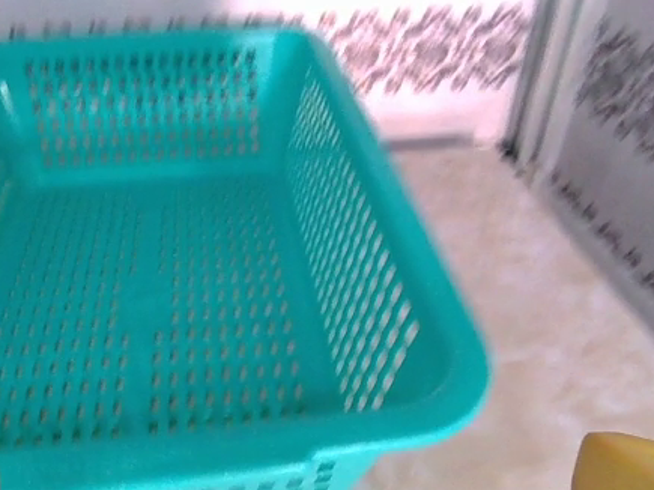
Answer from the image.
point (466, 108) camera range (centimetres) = 54.3
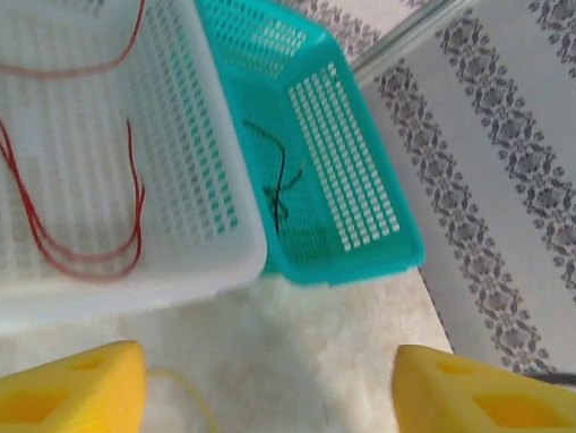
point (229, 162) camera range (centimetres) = 36.8
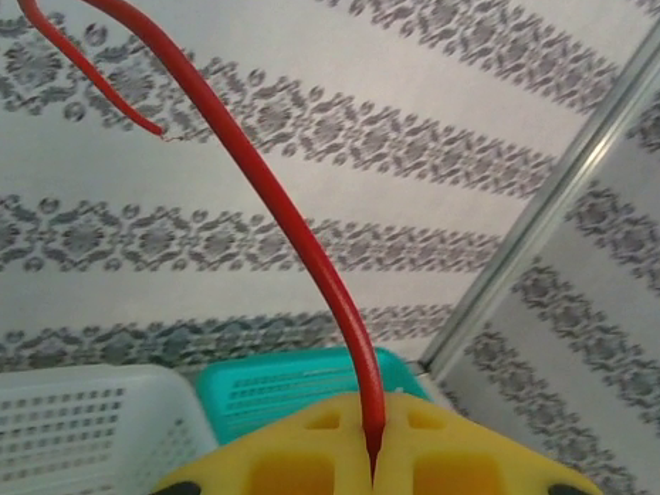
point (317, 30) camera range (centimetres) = 43.1
